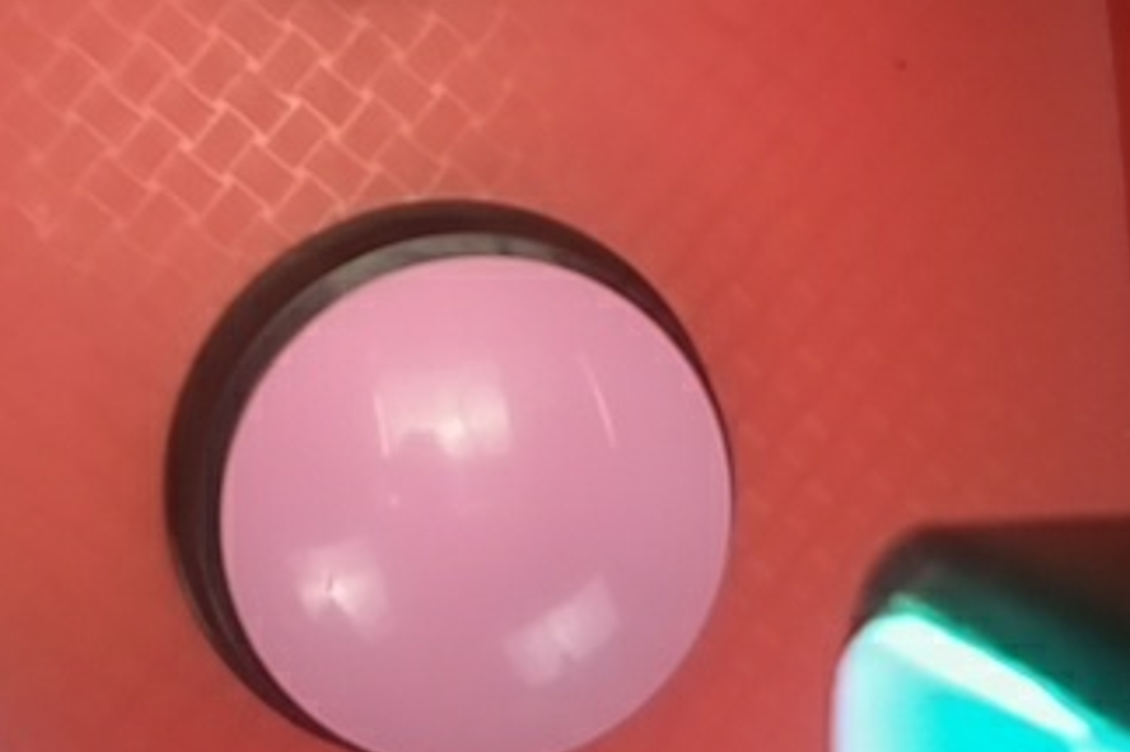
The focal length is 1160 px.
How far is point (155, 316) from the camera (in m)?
0.180
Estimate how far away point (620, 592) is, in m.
0.157
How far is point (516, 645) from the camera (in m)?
0.154
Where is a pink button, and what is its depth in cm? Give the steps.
Position in the image: (474, 473)
Endpoints: (222, 512), (729, 512)
Span in pixels = 729 - 222 = 507 px
Real span ≈ 6.9 cm
Depth = focal length * real span / span in pixels = 1160 * 6.9 / 507 = 15.8 cm
